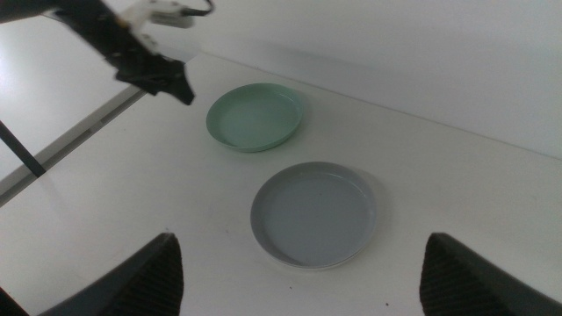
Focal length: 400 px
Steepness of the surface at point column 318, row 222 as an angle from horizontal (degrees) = 1
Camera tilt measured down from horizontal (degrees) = 46
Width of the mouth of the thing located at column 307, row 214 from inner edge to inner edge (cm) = 17.1
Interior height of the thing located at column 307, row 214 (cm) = 1.3
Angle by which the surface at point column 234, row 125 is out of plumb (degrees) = 89
